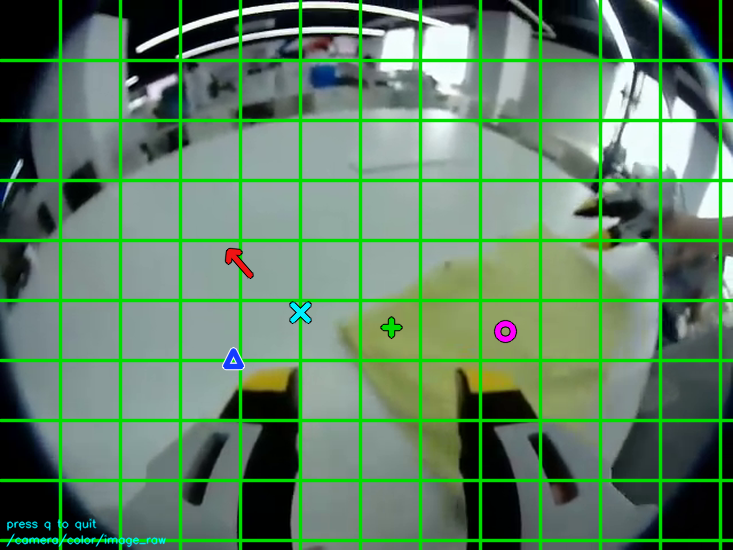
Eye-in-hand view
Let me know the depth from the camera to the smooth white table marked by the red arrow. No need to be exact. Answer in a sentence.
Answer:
The smooth white table marked by the red arrow sits 27 centimetres from the camera.
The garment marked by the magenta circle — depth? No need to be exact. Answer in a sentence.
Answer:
The garment marked by the magenta circle sits 21 centimetres from the camera.
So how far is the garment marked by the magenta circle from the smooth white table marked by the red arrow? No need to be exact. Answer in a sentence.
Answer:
The garment marked by the magenta circle and the smooth white table marked by the red arrow sit about 33 centimetres from each other.
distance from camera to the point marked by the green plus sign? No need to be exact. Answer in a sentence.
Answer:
The point marked by the green plus sign appears at a camera distance of 21 centimetres.
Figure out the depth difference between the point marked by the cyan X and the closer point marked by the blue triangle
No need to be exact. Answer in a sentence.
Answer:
The extra depth of the point marked by the cyan X over the point marked by the blue triangle is 4 centimetres.
